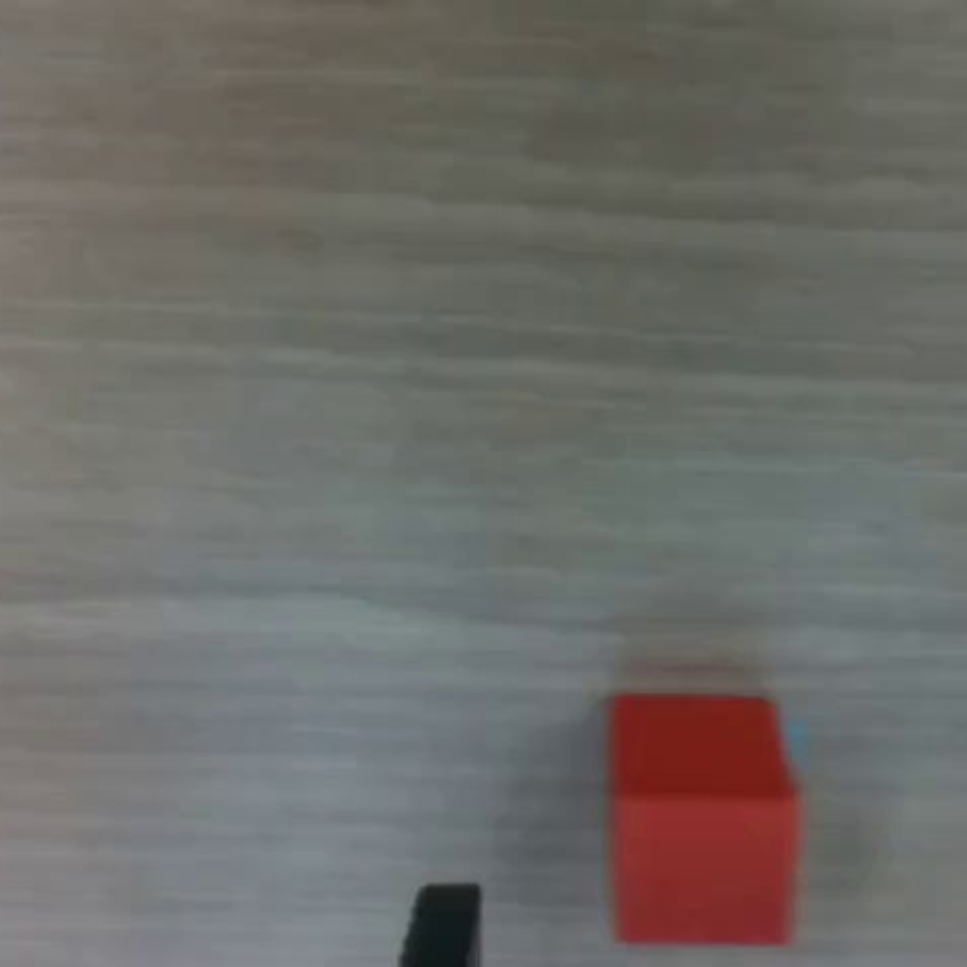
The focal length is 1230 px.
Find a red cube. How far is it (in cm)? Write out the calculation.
Location: (706, 800)
Edge pixels: (611, 819), (796, 819)
Size in pixels = 796 - 611 = 185 px
Physical size: about 2.5 cm
Distance from the camera = focal length * physical size / size in pixels = 1230 * 2.5 / 185 = 16.6 cm
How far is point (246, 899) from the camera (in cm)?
20.6
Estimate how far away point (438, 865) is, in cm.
20.3
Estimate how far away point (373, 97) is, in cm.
15.5
